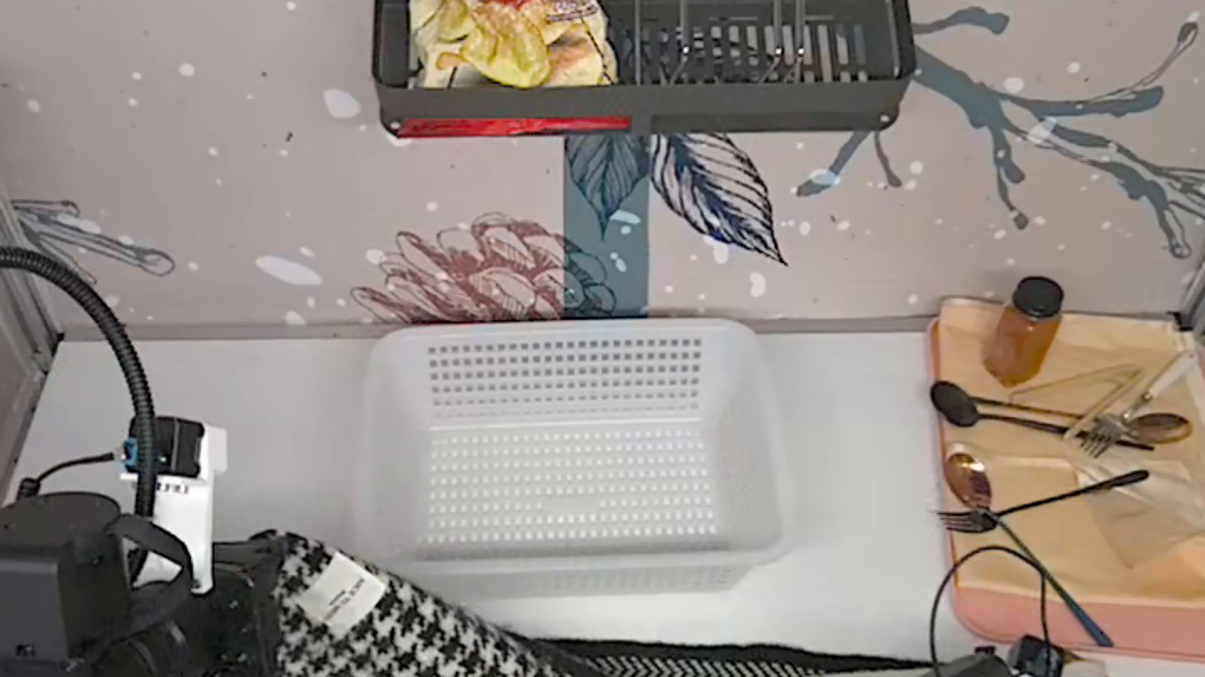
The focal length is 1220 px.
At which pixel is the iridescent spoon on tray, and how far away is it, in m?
(1148, 423), 1.133 m
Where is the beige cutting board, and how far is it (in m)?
(1113, 468), 1.113 m
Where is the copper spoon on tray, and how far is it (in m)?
(964, 475), 1.081 m
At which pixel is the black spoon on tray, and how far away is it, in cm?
(951, 403), 115.0 cm
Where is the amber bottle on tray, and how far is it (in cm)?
(1019, 341), 114.6 cm
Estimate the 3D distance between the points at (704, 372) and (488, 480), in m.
0.220
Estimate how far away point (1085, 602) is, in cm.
101.6
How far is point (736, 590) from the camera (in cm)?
104.7
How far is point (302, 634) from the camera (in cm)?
79.8
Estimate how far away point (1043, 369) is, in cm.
118.4
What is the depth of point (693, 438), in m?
1.143
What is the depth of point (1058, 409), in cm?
115.8
